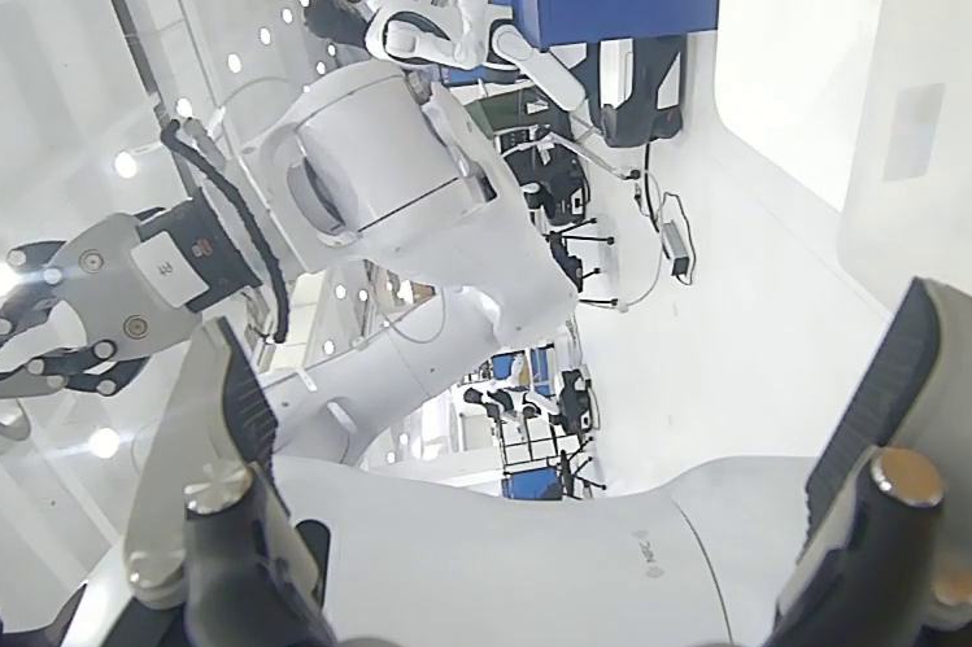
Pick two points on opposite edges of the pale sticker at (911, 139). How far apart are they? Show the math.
Real size ≈ 5.7 cm
Endpoints: (903, 179), (922, 86)
Size in the image = √((922 − 903)² + (179 − 86)²) = 95 px
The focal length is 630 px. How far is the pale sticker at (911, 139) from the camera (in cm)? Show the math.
Depth = focal length × real size / size in the image = 630 × 5.7 / 95 = 37.8 cm
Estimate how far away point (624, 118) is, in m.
2.24
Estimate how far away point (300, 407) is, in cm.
60.1
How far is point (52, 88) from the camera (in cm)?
396.4
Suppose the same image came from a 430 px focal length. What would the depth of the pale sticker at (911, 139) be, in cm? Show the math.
Depth = focal length × real size / size in the image = 430 × 5.7 / 95 = 25.8 cm
